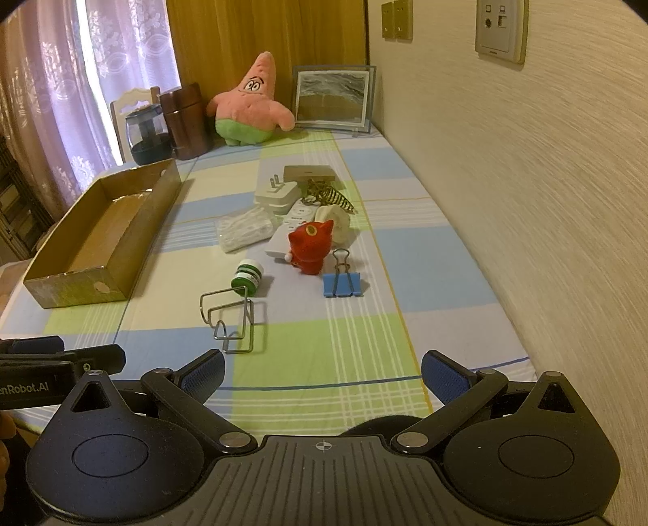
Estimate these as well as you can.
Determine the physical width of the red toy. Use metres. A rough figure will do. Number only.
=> 0.04
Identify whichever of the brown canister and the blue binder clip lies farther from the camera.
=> brown canister
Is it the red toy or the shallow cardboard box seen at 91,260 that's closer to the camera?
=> red toy
